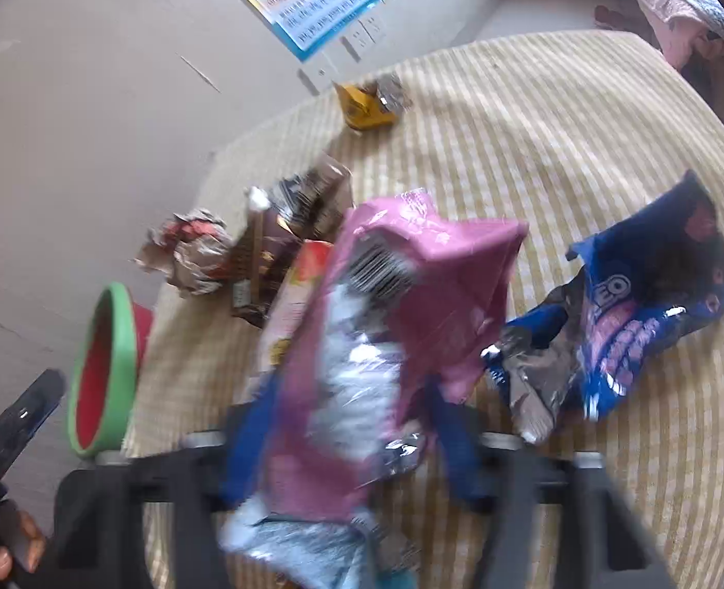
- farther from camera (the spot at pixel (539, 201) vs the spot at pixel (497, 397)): spot at pixel (539, 201)
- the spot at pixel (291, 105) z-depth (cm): 60.6
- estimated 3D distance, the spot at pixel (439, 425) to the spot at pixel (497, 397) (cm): 4.4
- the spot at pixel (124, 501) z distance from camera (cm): 4.5
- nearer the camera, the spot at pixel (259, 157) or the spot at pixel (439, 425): spot at pixel (439, 425)
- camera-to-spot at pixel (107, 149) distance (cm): 36.6
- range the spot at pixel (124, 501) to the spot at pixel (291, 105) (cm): 73.8
